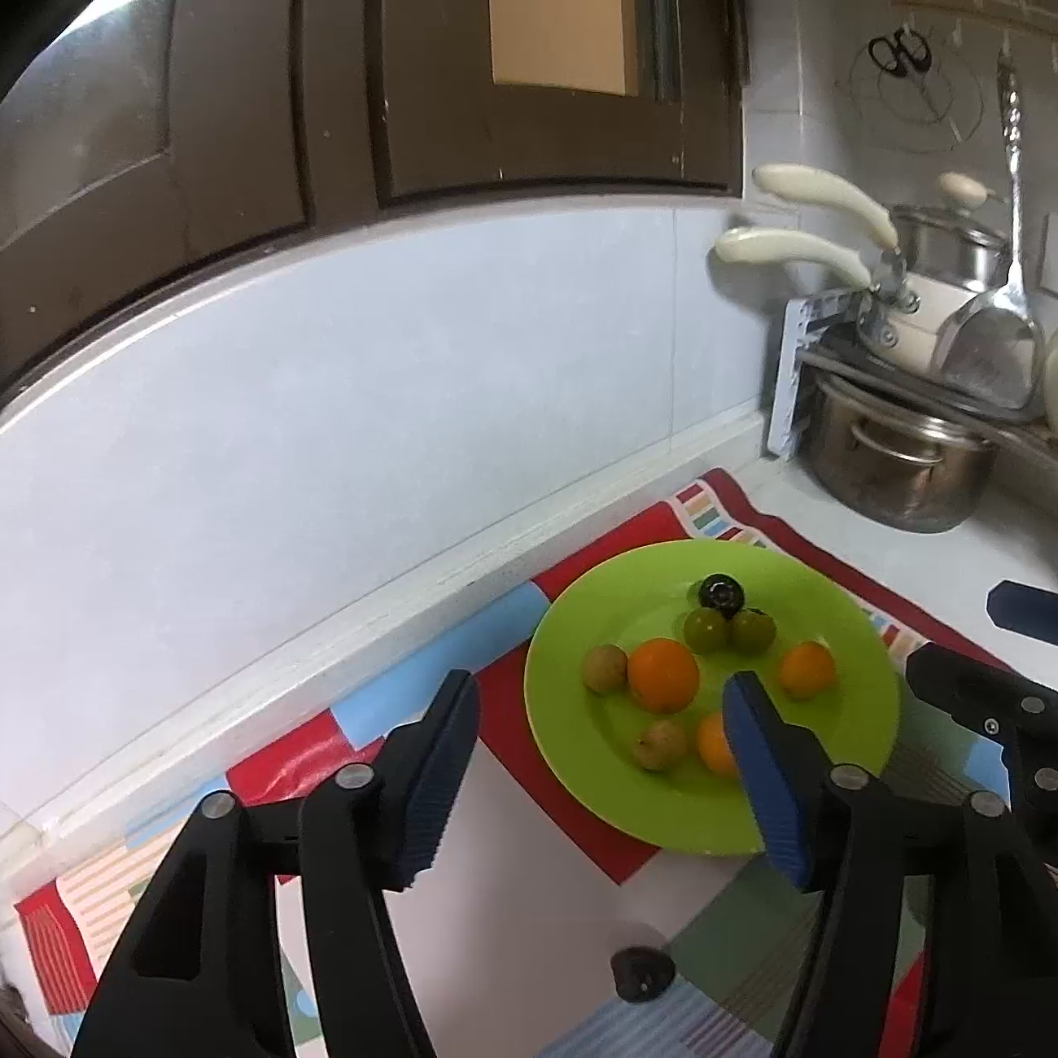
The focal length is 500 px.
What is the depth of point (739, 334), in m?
0.396
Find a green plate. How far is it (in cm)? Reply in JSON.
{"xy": [636, 596], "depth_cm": 33.2}
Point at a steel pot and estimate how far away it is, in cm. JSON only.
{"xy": [921, 468], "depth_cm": 34.7}
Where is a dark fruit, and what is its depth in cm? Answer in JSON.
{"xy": [722, 592], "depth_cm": 30.9}
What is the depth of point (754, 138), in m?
0.351
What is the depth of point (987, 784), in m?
0.213
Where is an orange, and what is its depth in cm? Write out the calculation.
Pixel: (663, 677)
Endpoints: (627, 675), (699, 675)
Size in the image = 699 − 627 = 72 px
True size ≈ 3.8 cm
Distance = focal length × true size ÷ size in the image = 500 × 3.8 ÷ 72 = 26.4 cm
